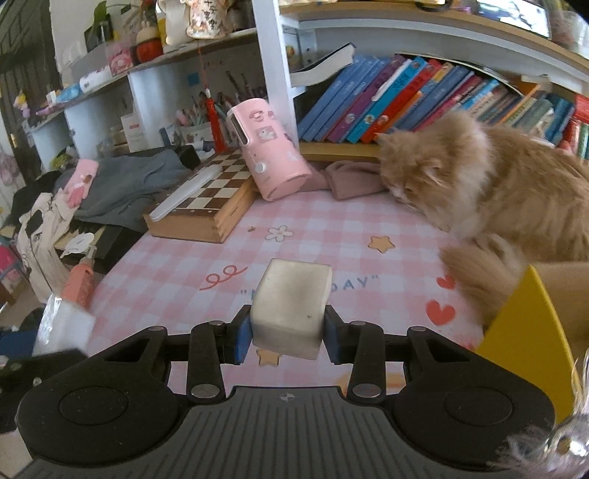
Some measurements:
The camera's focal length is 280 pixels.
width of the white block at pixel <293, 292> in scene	1.4 inches
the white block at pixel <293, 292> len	1.9 inches
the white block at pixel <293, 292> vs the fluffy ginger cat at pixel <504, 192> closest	the white block
